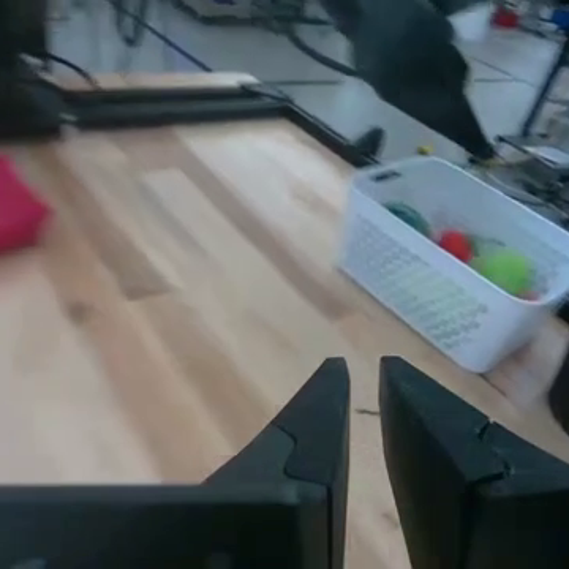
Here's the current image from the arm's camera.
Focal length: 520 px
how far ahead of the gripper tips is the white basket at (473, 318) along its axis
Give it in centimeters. 26
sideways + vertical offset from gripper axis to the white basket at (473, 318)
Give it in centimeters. right: 11; down: 10
